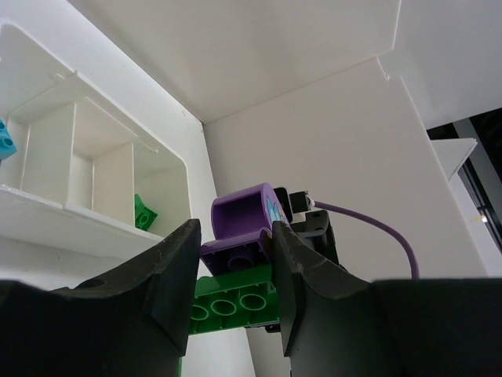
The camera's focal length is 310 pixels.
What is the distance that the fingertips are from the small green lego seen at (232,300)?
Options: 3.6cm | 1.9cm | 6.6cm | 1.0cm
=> 3.6cm
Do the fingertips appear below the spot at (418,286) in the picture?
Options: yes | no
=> no
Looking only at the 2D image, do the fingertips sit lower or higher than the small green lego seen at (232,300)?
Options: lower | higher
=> higher
